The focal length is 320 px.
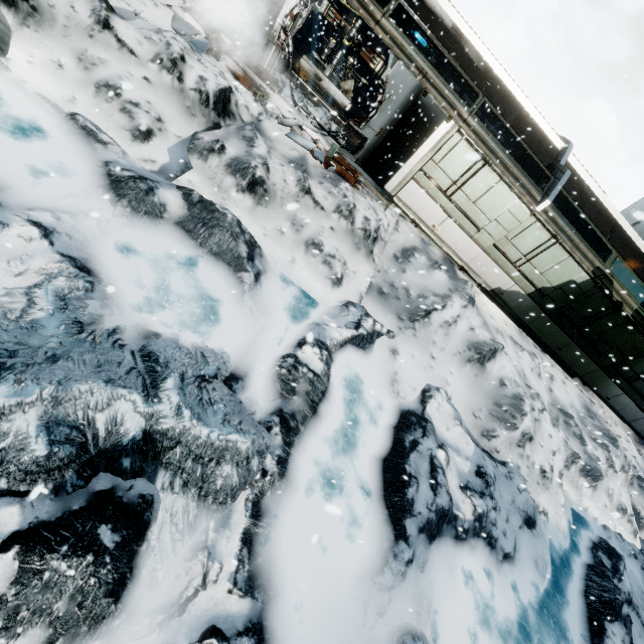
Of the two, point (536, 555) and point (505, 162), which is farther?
point (505, 162)

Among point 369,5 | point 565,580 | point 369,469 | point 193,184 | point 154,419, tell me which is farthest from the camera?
point 369,5

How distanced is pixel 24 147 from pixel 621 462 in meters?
18.1

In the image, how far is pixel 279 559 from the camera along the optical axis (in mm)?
4094

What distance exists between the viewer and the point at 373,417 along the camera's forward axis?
263 inches

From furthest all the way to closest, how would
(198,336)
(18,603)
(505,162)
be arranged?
(505,162) → (198,336) → (18,603)

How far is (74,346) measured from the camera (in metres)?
3.71

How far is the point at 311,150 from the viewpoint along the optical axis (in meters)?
8.92

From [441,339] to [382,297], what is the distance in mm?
1993

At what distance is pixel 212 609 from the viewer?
3.30 meters

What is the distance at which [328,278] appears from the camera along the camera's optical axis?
25.1 ft

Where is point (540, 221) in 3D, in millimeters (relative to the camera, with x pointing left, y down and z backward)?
(-7036, -3219, -10352)

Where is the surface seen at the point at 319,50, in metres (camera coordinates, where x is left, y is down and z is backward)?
(0.12, -13.44, -15.95)

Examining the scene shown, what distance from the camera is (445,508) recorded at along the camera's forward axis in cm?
576

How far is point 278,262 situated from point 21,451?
528cm

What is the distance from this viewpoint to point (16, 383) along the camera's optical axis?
2945 mm

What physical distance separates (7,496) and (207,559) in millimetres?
1945

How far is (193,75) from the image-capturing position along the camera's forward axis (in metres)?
7.06

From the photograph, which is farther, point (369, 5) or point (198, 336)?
point (369, 5)

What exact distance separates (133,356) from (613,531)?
47.6 feet

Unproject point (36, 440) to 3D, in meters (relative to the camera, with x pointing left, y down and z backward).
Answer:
(2.54, 1.05, -2.87)

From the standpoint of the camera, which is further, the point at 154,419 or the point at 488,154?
the point at 488,154

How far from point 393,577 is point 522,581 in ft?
12.7
